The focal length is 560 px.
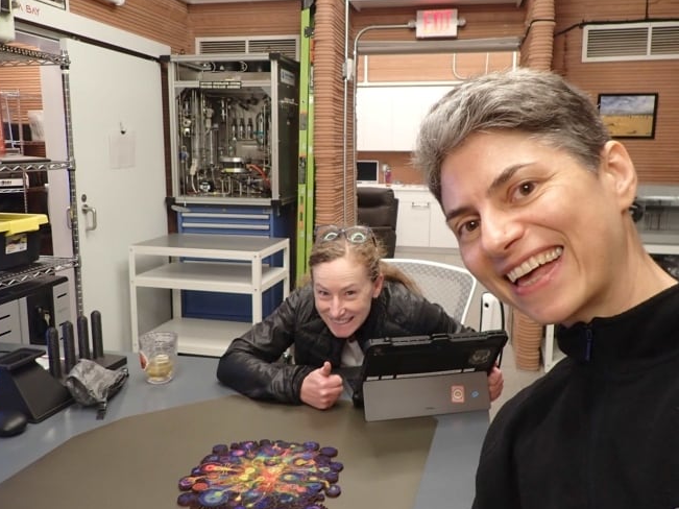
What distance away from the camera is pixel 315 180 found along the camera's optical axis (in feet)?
11.4

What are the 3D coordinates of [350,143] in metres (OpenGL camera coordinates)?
(0.08, 0.77, -3.82)

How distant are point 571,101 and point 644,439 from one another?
1.32 feet

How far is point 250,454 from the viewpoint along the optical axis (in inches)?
47.1

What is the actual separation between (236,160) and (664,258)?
2636 millimetres

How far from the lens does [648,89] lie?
11.4 feet

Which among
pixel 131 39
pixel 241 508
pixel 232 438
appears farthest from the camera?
pixel 131 39

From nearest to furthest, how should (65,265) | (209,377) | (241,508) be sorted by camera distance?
(241,508)
(209,377)
(65,265)

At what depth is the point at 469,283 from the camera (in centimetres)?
224

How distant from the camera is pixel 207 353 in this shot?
317 centimetres

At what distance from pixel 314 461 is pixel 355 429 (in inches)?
6.6

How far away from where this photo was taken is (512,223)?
2.20 feet

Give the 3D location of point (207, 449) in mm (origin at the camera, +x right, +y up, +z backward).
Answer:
(-287, -421, -1227)

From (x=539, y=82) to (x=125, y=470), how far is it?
1.04 metres

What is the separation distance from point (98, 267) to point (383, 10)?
2395mm

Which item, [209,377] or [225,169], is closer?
[209,377]

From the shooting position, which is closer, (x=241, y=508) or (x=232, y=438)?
(x=241, y=508)

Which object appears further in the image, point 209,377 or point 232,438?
point 209,377

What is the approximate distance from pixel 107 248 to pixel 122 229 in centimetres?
17

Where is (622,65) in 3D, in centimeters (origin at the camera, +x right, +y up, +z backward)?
(178, 120, -348)

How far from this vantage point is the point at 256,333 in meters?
1.73

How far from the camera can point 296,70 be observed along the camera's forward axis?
144 inches

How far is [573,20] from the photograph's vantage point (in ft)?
11.4
